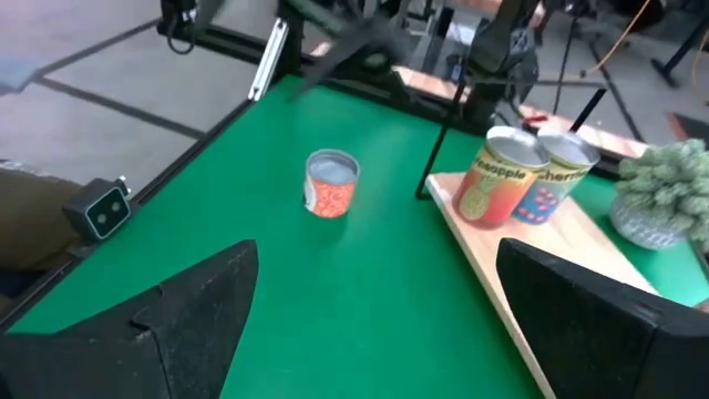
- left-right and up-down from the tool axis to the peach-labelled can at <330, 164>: left by 3.7 centimeters; down by 6.1 centimeters
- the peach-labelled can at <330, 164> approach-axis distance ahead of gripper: 33.1 centimeters
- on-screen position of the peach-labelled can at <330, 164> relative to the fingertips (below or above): above
